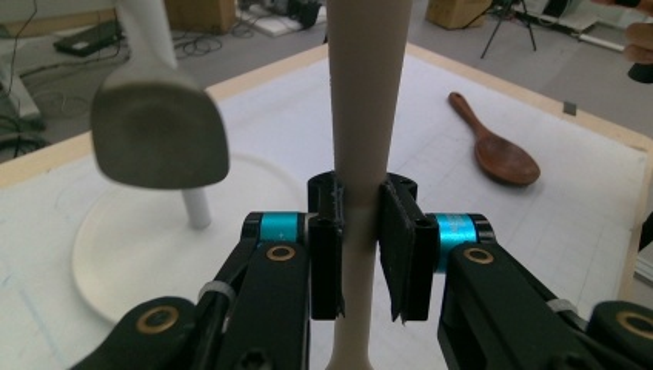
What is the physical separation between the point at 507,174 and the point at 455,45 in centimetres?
237.3

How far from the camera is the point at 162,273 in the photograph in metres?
0.270

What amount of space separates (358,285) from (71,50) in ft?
7.581

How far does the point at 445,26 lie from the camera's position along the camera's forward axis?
8.680ft

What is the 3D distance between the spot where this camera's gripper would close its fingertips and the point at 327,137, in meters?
0.333

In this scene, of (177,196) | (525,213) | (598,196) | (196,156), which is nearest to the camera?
(196,156)

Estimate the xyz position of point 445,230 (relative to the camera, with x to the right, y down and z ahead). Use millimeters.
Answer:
(28, 11, 77)

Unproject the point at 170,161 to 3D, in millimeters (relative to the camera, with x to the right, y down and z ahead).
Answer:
(-98, -15, 210)

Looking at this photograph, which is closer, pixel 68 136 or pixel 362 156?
pixel 362 156

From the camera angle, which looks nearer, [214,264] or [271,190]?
[214,264]

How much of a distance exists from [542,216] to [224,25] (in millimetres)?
2277

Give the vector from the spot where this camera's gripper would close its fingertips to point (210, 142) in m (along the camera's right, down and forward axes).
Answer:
(-0.082, -0.033, 0.094)

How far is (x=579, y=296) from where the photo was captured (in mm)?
304

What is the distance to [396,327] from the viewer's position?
0.268 metres

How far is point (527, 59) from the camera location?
2361mm

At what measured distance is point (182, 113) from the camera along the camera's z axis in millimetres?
193

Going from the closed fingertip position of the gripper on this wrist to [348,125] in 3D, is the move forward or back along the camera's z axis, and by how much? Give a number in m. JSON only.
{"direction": "back", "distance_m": 0.037}

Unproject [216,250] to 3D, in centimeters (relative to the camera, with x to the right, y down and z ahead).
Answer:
(-9.6, 5.7, 29.1)

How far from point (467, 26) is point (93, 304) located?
3115mm

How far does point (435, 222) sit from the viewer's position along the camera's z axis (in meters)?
0.076

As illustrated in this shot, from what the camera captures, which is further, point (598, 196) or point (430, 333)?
point (598, 196)

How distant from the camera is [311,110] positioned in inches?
19.06

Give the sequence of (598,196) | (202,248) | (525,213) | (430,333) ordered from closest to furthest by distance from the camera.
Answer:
1. (430,333)
2. (202,248)
3. (525,213)
4. (598,196)

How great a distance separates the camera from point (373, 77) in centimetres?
7.0

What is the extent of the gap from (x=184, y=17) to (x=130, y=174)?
2332 mm

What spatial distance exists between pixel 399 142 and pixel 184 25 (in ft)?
7.329

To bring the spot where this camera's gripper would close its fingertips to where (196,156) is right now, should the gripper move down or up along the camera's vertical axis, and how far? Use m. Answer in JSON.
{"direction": "up", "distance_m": 0.025}
